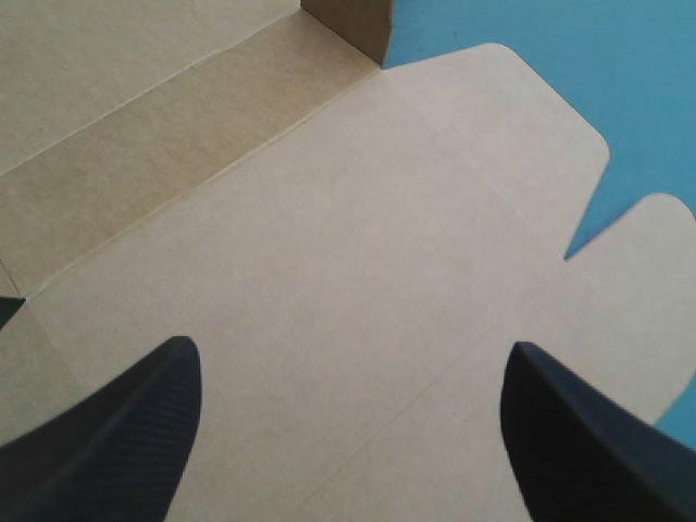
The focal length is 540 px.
What forward distance along the gripper's pointing direction separates the fingertips from the lid located at (359, 207)?
a) 39 cm
b) 25 cm
b

Please check if the fingers are aligned to the lid located at (359, 207) within 2 cm.
a) Yes
b) No
b

